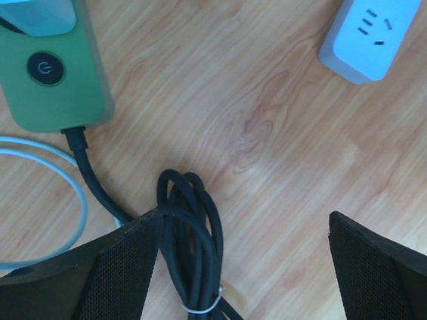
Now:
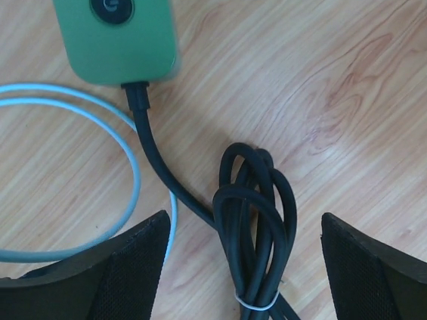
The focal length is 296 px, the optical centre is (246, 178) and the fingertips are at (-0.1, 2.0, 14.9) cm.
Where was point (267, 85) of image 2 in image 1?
[191, 119]
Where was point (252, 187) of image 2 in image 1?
[183, 207]
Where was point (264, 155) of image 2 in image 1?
[192, 178]
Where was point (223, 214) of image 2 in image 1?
[160, 230]
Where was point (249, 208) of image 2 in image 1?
[184, 223]
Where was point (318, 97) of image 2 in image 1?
[235, 126]
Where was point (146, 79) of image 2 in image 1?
[82, 124]
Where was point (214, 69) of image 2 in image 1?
[143, 110]
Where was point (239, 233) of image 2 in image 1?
[177, 245]
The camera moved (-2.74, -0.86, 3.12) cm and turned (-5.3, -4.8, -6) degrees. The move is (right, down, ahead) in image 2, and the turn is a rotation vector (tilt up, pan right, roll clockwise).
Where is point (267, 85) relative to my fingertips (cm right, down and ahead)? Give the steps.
In image 1: (191, 119)
Lens distortion: small
Corrected for the turn = (191, 119) rotated by (5.3, 4.8, 6) degrees = (223, 87)
Shift in x = 223 − 267 = -44 px
Pixels from centre = 223 − 246 = -23 px
Depth = (focal length × move right − pixels from centre × move ahead) ÷ shift = (296 × (-2.74) − (-23) × 3.12) ÷ (-44) = (-811.04 − (-71.76)) ÷ (-44) = -739.28 ÷ (-44) = 16.8 cm
Right of the camera = (x − centre x) × depth ÷ focal length = (267 − 246) × 16.8 ÷ 296 = 1.2 cm
Down from the camera = (y − centre y) × depth ÷ focal length = (85 − 178) × 16.8 ÷ 296 = -5.3 cm
From the fingertips = (right, down, depth) − fingertips = (1.2, -5.3, 16.8) − (-0.1, 2.0, 14.9) = (1.3, -7.3, 1.9) cm
Between the fingers? no
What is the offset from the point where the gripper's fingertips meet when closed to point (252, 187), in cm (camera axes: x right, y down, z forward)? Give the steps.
In image 1: (183, 207)
Lens distortion: small
Corrected for the turn = (183, 207) rotated by (5.3, 4.8, 6) degrees = (207, 174)
Shift in x = 207 − 252 = -45 px
Pixels from centre = 207 − 246 = -39 px
Depth = (focal length × move right − pixels from centre × move ahead) ÷ shift = (296 × (-2.74) − (-39) × 3.12) ÷ (-45) = (-811.04 − (-121.68)) ÷ (-45) = -689.36 ÷ (-45) = 15.3 cm
Right of the camera = (x − centre x) × depth ÷ focal length = (252 − 246) × 15.3 ÷ 296 = 0.3 cm
Down from the camera = (y − centre y) × depth ÷ focal length = (187 − 178) × 15.3 ÷ 296 = 0.5 cm
From the fingertips = (right, down, depth) − fingertips = (0.3, 0.5, 15.3) − (-0.1, 2.0, 14.9) = (0.4, -1.5, 0.4) cm
Between the fingers? maybe
